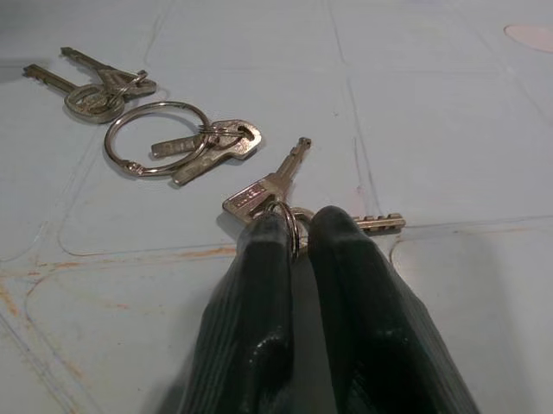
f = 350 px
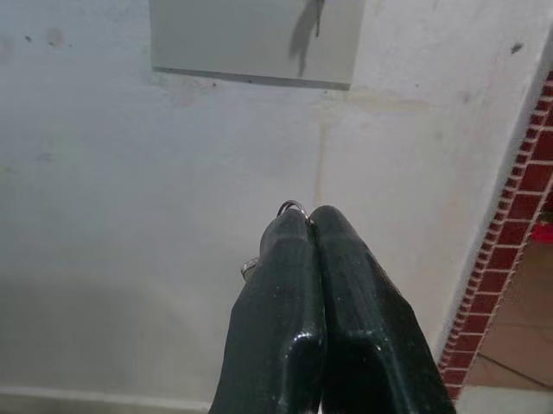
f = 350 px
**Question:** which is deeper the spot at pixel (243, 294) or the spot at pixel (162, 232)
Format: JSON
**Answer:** {"answer": "spot at pixel (162, 232)"}

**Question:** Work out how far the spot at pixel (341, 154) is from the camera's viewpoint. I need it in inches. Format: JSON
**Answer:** {"answer_in": 21.8}

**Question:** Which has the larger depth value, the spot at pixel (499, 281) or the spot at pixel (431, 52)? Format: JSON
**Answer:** {"answer": "spot at pixel (499, 281)"}

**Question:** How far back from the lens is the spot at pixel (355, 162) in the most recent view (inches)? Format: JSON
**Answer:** {"answer_in": 21.9}

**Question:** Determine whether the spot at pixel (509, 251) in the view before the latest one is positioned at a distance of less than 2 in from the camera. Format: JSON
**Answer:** {"answer": false}

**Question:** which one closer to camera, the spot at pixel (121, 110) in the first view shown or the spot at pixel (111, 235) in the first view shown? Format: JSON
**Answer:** {"answer": "spot at pixel (111, 235) in the first view shown"}

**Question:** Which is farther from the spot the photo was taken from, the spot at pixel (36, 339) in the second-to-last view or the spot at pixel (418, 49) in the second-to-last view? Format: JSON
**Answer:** {"answer": "spot at pixel (418, 49) in the second-to-last view"}

